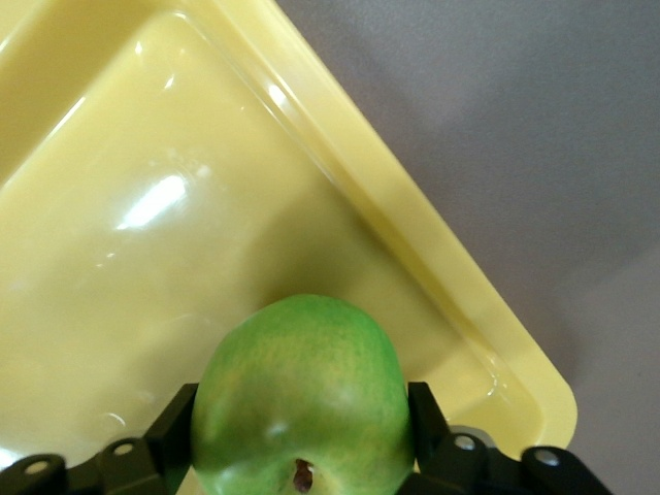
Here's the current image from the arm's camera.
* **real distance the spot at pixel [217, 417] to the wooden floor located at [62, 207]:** no wooden floor in view
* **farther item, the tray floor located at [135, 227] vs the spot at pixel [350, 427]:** the tray floor located at [135, 227]
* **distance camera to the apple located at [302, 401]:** 4.6 inches
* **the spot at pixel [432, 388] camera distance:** 7.5 inches
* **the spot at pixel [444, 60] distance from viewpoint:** 5.6 inches
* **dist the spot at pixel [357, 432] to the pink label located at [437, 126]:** not found
